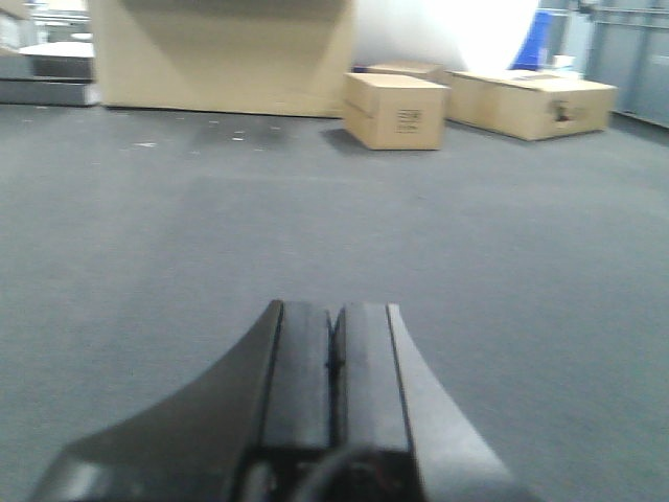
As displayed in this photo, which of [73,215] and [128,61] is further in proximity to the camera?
[128,61]

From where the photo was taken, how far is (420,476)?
0.067 metres

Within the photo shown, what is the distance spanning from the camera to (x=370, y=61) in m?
1.112

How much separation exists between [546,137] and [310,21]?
46.6 cm

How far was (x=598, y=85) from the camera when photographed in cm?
98.5

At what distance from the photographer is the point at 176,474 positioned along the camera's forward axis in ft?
0.200

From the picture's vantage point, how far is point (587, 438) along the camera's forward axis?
0.907 ft

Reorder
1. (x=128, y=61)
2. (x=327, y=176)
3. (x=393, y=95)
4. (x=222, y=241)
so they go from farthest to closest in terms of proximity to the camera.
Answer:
(x=128, y=61)
(x=393, y=95)
(x=327, y=176)
(x=222, y=241)

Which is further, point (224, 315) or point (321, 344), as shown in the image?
point (224, 315)

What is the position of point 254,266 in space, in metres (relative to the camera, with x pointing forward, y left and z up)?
(0.429, 0.056, -0.032)

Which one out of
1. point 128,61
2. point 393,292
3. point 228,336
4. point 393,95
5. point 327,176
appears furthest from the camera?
point 128,61

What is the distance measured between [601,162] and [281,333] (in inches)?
32.40

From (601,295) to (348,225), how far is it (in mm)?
229

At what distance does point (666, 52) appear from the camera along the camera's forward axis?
1004mm

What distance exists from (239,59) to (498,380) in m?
0.764

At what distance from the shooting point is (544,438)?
0.274m

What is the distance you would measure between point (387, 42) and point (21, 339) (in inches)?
37.34

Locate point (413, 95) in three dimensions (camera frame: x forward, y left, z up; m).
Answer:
(0.769, -0.136, 0.197)

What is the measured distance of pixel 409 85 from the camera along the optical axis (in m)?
0.773

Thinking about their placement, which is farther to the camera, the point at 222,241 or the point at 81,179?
the point at 81,179

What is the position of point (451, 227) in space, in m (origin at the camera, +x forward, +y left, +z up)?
(0.530, -0.132, 0.001)

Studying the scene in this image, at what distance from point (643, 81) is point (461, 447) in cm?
121.6

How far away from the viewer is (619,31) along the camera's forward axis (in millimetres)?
1108
